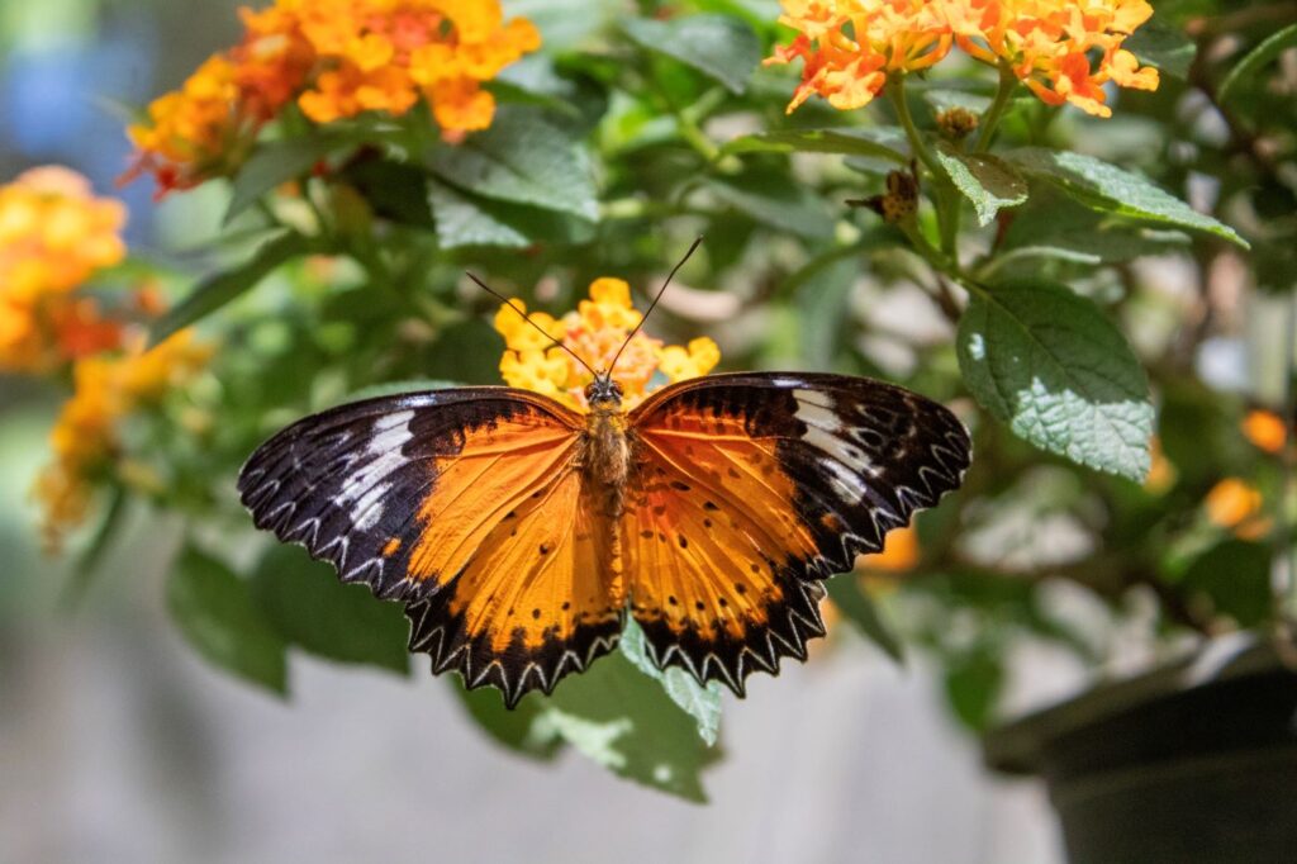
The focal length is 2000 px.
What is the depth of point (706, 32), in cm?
26.2
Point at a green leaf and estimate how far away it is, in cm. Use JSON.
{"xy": [1115, 191], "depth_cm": 21.5}
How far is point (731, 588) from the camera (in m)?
0.220
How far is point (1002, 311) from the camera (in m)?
0.233
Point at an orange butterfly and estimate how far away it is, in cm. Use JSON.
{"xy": [607, 514], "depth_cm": 22.2}
